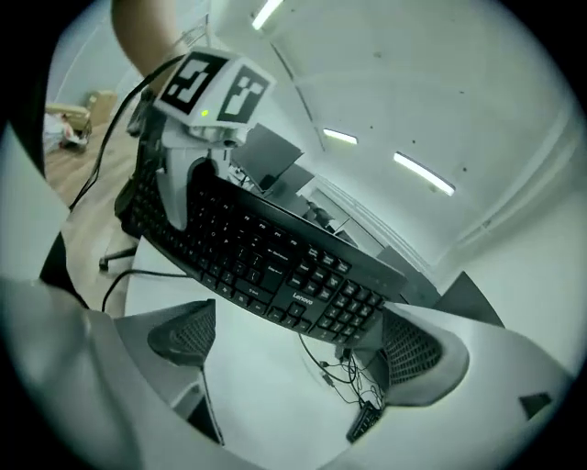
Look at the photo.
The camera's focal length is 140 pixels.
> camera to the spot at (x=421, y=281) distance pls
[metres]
0.50 metres.
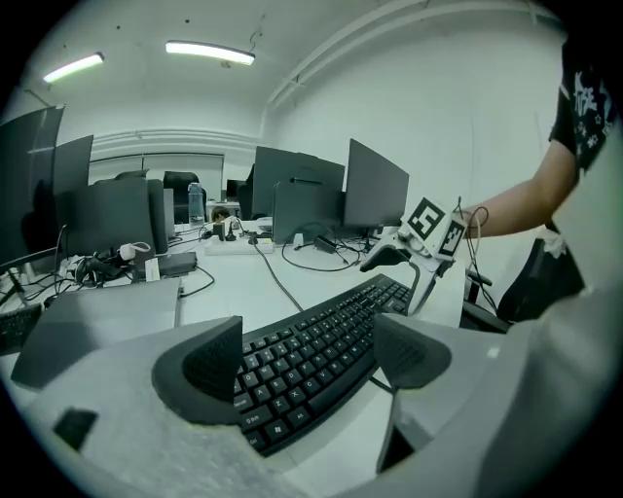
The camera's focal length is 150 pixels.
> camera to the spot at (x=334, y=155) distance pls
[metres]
1.71 metres.
